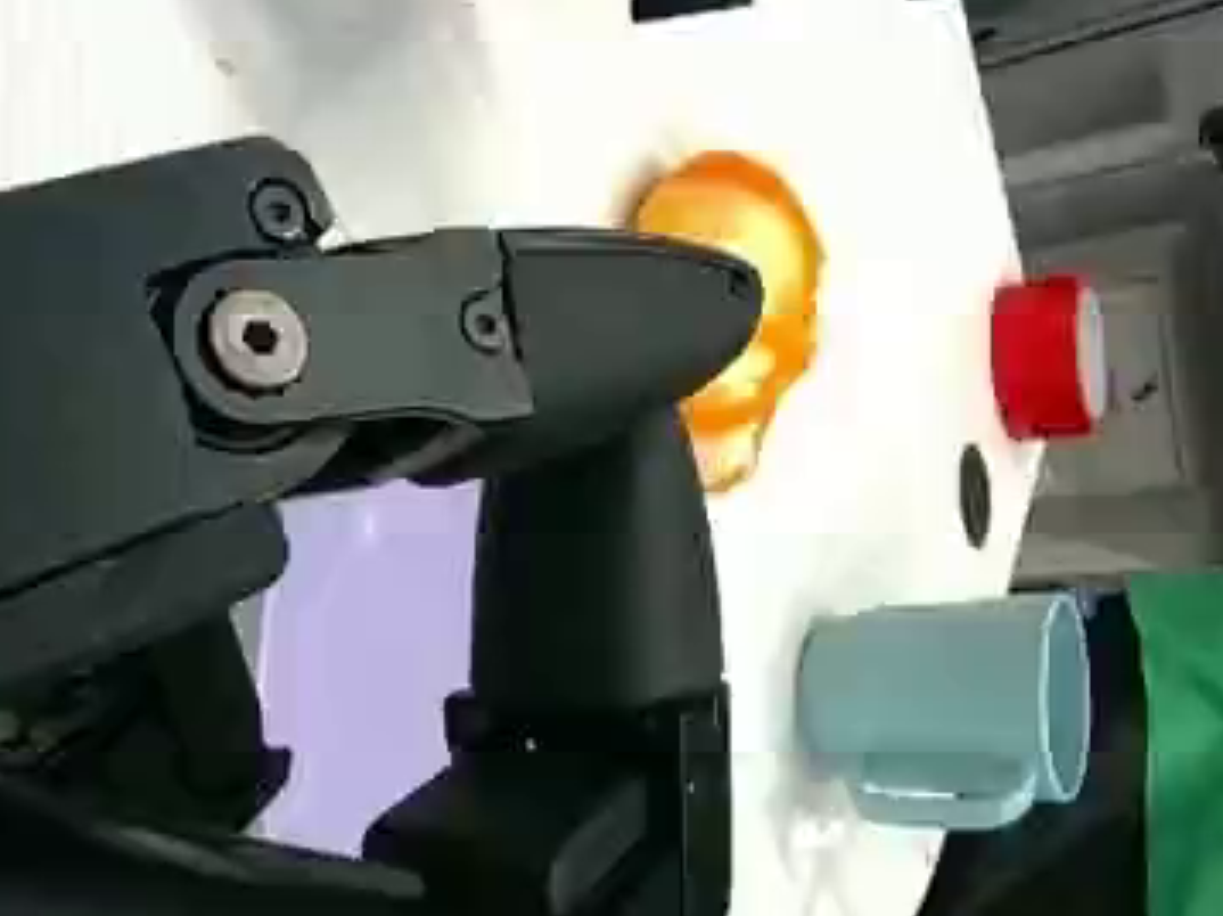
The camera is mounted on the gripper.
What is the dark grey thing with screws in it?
A robot gripper
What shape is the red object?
It is a short cylinder.
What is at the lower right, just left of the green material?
A light blue mug
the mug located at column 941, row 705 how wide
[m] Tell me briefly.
That'd be about 0.111 metres.
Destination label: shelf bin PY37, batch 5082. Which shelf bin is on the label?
The shelf bin is PY37.
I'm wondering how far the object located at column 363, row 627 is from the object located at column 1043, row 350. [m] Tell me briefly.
Straight line: 0.585 metres.
